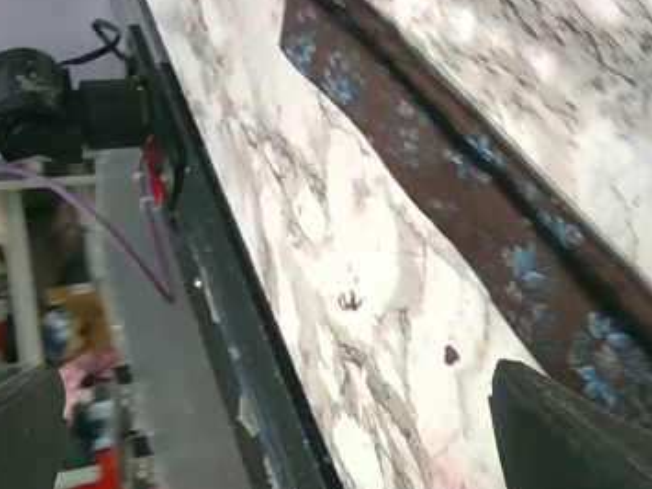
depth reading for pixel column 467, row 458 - 263 millimetres
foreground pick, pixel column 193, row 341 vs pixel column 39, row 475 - pixel column 39, row 475
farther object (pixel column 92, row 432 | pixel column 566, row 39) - pixel column 92, row 432
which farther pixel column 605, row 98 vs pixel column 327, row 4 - pixel column 327, row 4
